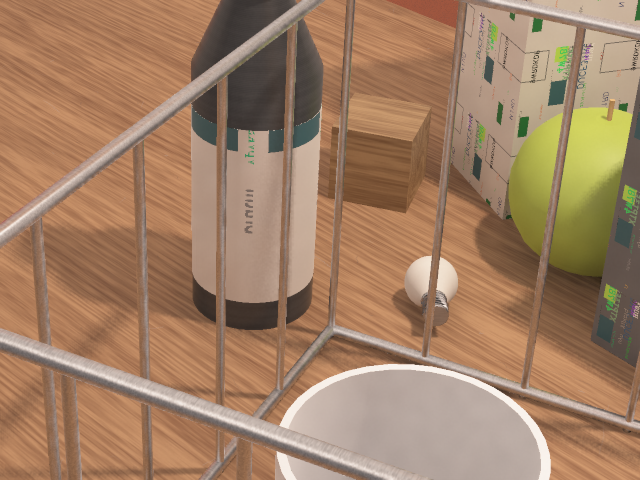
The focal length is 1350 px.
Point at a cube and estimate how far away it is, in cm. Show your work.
Location: (382, 152)
Edges: (380, 207), (391, 99)
Span in the image = √((391 − 380)² + (207 − 99)²) = 109 px
Real span ≈ 5.8 cm
Depth = focal length × real span / span in the image = 1350 × 5.8 / 109 = 71.8 cm
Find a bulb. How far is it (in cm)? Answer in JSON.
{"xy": [420, 285], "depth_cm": 61.2}
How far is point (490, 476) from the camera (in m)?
0.469
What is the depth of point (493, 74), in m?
0.682
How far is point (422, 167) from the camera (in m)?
0.721
